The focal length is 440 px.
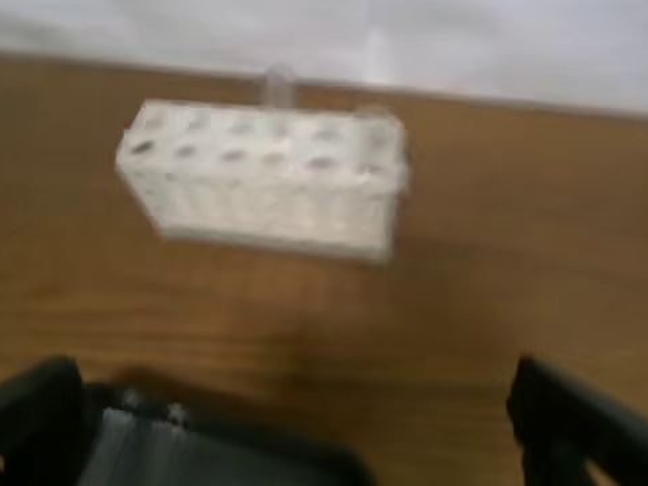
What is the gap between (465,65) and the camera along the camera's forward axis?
397mm

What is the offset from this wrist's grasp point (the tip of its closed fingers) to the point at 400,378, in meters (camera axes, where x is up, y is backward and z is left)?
(-0.058, -0.192, -0.055)

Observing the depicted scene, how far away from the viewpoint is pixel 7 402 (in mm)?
73

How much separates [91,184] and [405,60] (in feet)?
1.00

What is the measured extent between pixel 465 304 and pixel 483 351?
35mm

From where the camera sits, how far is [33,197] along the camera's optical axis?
38.2cm

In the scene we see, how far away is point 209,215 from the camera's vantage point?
321 millimetres

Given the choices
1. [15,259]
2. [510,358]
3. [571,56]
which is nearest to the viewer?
[510,358]

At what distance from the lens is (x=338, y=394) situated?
284mm

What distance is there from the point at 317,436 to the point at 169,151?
0.666 feet

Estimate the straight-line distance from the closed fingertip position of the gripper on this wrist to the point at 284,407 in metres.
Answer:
0.20

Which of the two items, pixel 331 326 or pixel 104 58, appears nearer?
pixel 331 326

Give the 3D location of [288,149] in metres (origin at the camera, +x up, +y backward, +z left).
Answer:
(0.059, -0.277, 0.023)

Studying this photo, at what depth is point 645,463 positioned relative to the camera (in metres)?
0.06

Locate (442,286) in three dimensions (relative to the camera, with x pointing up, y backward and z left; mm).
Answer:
(-32, -323, -85)

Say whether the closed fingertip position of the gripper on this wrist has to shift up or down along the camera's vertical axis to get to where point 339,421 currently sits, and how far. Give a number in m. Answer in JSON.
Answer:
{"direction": "down", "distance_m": 0.082}

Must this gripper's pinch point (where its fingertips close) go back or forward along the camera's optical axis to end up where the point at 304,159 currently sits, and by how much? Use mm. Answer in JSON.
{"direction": "forward", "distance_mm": 175}

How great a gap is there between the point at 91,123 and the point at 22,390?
1.386 ft

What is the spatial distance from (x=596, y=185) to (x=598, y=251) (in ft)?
0.21

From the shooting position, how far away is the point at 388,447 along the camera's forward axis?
267 mm

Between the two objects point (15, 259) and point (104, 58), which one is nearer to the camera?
point (15, 259)

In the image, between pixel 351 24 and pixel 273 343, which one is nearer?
pixel 273 343

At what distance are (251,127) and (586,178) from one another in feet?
0.90

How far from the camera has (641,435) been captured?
0.07m

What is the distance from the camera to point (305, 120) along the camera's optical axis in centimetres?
28.8

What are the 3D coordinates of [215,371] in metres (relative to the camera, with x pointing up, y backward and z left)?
(-0.087, -0.293, 0.074)

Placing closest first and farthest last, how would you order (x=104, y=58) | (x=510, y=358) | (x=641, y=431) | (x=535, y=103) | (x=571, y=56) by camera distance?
1. (x=641, y=431)
2. (x=510, y=358)
3. (x=571, y=56)
4. (x=535, y=103)
5. (x=104, y=58)
